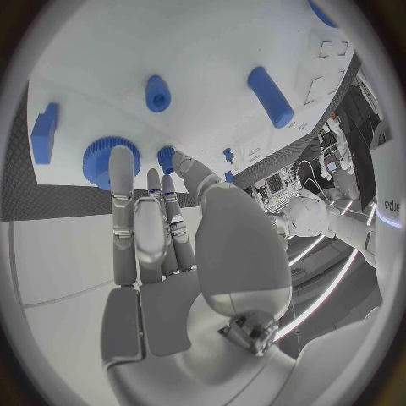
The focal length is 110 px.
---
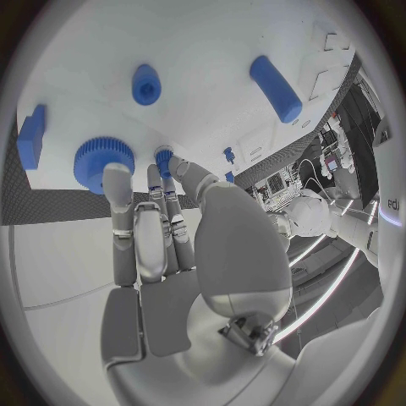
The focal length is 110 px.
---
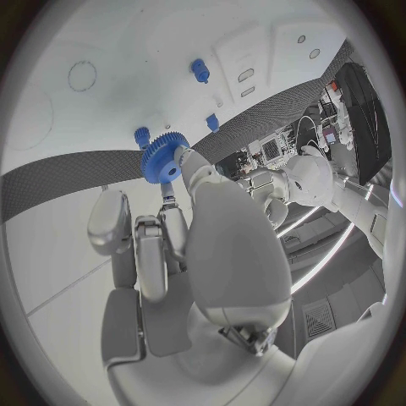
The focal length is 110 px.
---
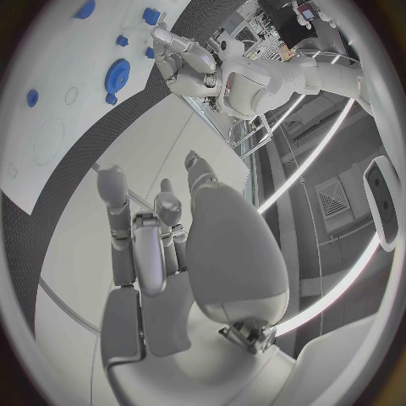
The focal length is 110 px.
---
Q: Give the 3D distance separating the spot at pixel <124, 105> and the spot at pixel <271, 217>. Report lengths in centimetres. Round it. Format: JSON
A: {"estimate_cm": 266}
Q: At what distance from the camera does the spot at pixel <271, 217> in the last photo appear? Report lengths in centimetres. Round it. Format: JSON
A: {"estimate_cm": 216}
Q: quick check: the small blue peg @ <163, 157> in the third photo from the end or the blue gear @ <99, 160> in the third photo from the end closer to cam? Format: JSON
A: {"estimate": "blue gear"}
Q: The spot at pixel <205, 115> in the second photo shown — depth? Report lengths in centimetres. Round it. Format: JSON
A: {"estimate_cm": 9}
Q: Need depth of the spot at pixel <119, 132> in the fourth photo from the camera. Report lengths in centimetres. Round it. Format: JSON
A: {"estimate_cm": 25}
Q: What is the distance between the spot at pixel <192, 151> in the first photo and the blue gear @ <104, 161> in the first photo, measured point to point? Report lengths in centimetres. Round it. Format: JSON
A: {"estimate_cm": 11}
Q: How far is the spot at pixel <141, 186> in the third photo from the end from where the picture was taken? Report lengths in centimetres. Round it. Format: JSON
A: {"estimate_cm": 16}
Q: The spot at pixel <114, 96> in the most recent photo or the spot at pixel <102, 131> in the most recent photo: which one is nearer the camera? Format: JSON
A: {"estimate": "spot at pixel <114, 96> in the most recent photo"}
